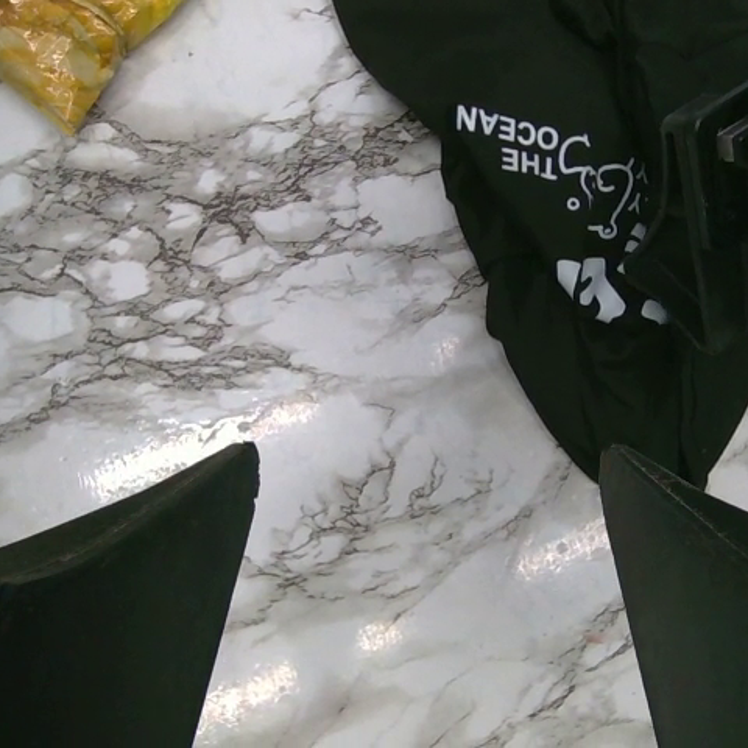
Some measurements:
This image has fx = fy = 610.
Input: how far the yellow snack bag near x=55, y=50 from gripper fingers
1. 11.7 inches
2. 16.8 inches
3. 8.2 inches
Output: 1
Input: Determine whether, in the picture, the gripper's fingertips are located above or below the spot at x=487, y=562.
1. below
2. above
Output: 2
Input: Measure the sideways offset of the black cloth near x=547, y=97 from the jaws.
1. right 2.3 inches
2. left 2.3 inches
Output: 1
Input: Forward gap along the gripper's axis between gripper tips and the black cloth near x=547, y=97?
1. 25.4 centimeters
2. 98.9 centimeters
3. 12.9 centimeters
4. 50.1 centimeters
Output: 1
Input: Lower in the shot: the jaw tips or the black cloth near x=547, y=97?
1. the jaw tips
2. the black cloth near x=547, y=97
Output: 1
